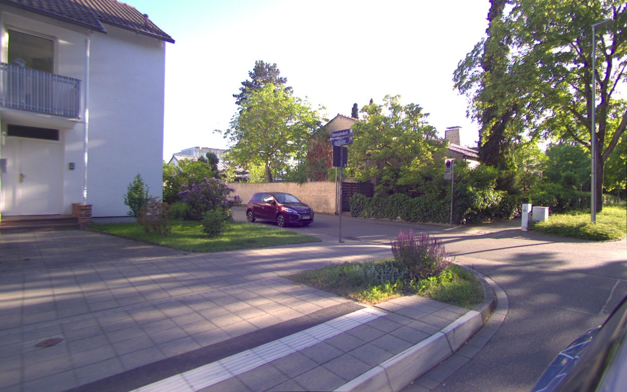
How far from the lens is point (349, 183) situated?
2162 cm

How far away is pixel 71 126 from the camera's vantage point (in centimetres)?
959

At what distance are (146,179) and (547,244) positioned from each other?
1338 centimetres

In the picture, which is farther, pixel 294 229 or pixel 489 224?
pixel 489 224

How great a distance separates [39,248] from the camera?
275 inches

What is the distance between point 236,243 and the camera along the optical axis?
26.2 feet

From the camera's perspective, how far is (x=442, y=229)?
14.5 metres

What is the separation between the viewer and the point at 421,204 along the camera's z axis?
16.5m

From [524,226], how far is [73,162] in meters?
16.8

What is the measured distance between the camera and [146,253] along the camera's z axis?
6926 millimetres

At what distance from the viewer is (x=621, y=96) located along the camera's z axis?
18.9 m

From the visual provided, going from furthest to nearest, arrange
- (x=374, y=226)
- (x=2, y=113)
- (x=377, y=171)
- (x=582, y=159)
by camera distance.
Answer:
(x=582, y=159) → (x=377, y=171) → (x=374, y=226) → (x=2, y=113)

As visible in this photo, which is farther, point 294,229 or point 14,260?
point 294,229

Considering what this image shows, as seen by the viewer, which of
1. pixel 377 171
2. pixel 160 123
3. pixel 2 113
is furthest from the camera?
pixel 377 171

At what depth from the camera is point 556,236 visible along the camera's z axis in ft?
39.8

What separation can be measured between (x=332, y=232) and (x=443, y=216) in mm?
6342

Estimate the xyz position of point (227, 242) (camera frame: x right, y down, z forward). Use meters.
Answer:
(-2.04, 1.21, 8.09)

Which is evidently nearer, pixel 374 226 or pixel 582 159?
pixel 374 226

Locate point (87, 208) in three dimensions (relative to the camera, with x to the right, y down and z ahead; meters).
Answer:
(-6.90, 0.48, 10.11)

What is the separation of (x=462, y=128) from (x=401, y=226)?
47140 mm

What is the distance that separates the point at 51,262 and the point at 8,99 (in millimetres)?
4788

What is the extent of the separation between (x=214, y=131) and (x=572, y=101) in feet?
76.6

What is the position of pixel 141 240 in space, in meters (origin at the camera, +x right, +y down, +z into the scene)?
(-4.12, 1.15, 7.96)
